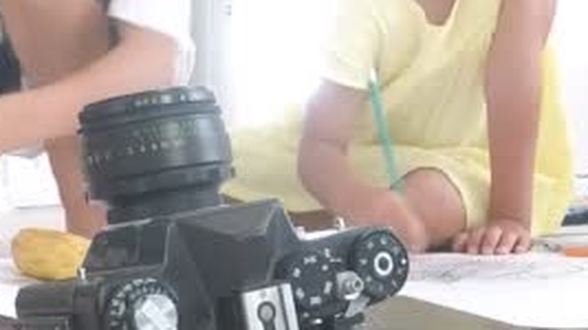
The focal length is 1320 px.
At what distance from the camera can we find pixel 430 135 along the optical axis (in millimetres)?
1435

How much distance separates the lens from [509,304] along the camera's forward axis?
0.67m

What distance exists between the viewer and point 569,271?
0.85 meters

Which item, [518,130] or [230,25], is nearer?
[518,130]

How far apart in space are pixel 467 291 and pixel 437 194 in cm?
56

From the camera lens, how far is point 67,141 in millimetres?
1256

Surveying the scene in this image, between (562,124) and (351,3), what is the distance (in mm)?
340

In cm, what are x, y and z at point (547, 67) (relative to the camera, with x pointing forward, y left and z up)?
(149, -29, 11)

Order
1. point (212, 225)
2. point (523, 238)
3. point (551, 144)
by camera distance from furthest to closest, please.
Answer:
point (551, 144) > point (523, 238) > point (212, 225)

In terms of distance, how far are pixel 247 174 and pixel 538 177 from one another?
0.34 m

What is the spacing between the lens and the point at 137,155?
0.50 metres

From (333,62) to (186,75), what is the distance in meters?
0.16

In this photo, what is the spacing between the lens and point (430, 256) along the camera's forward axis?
1095 mm

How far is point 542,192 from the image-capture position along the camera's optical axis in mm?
1502

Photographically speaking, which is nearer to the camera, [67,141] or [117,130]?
[117,130]

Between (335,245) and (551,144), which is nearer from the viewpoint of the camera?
(335,245)

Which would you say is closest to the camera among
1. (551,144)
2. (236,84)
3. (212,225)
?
(212,225)

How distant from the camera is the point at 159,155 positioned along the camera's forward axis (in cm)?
50

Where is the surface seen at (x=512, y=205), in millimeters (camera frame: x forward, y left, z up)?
(1261, -208, -39)

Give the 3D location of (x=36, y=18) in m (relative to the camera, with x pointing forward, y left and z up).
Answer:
(1.17, 0.23, 0.13)

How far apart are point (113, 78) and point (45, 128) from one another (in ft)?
0.41

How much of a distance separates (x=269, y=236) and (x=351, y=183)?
83 centimetres

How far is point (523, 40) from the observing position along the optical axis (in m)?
1.28
